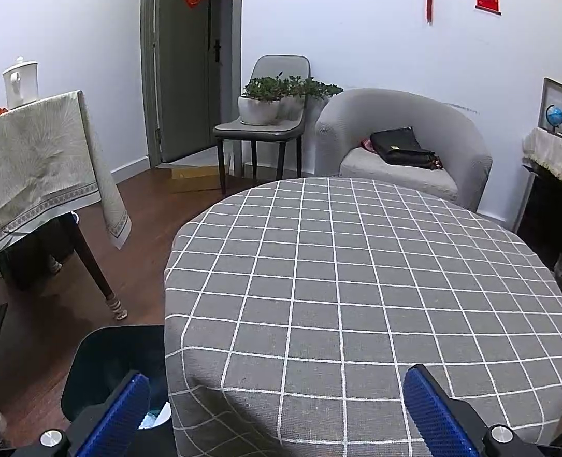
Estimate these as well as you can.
Seen from the camera, the spot at <486, 204> lies further off than the spot at <420, 317> by about 133.0cm.
Seen from the camera, the spot at <95, 175> lies further off than the spot at <454, 276> by about 37.4cm.
Seen from the camera, the spot at <48, 307> lies further off than the spot at <370, 243> by about 58.9cm.
Between the spot at <486, 204> and the spot at <454, 276>, the distance is 163.8cm.
